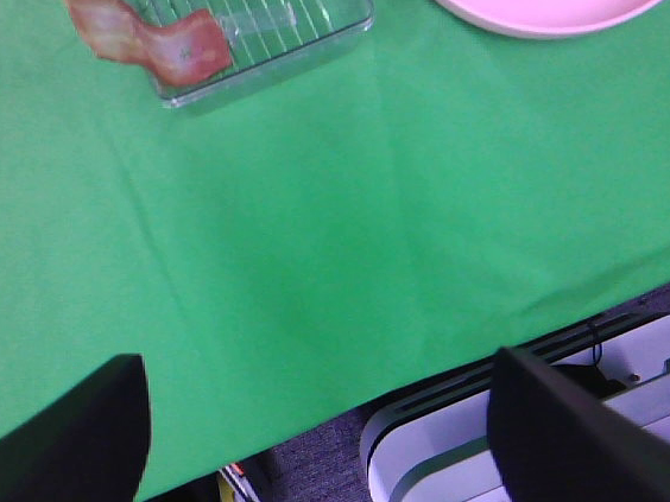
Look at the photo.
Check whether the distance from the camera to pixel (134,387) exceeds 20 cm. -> No.
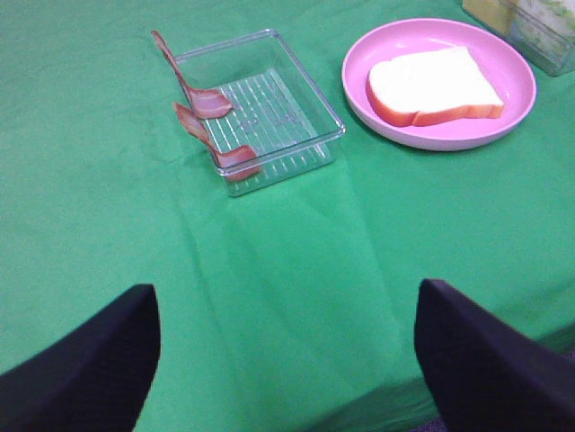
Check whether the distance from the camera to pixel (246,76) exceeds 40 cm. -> Yes.
